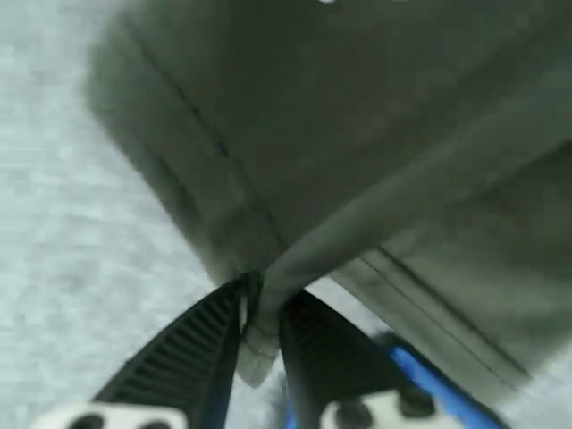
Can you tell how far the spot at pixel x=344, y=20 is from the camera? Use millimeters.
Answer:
roughly 123 millimeters
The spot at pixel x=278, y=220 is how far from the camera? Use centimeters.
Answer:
roughly 13.9 centimeters
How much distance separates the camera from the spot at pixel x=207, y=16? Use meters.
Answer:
roughly 0.129 meters
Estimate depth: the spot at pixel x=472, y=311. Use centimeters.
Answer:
roughly 13.9 centimeters
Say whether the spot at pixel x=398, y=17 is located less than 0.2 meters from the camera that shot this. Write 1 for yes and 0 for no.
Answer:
1
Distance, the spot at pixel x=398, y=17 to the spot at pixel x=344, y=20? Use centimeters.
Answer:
roughly 1.6 centimeters
